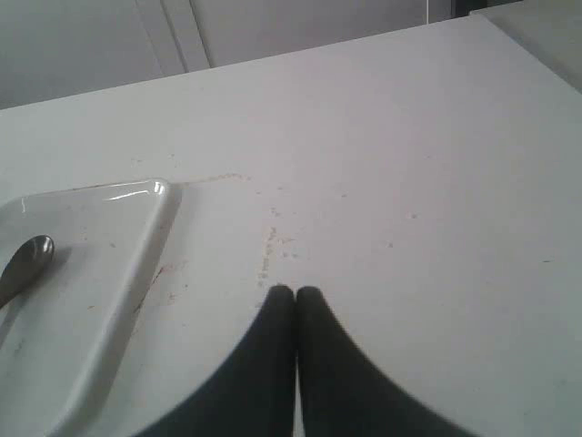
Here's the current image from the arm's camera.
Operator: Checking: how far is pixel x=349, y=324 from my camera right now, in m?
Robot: 0.303 meters.
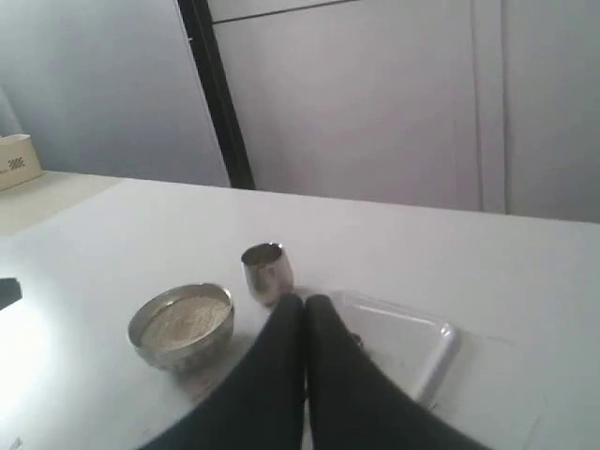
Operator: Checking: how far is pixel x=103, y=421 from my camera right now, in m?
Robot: 0.568 meters.
